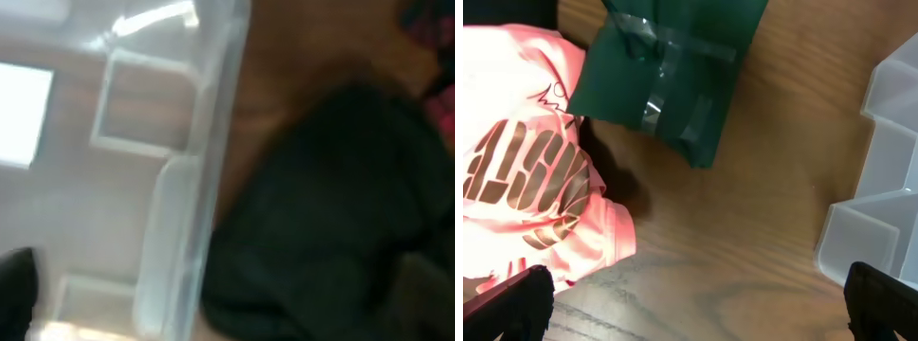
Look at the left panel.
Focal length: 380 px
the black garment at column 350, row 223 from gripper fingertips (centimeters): 18.0
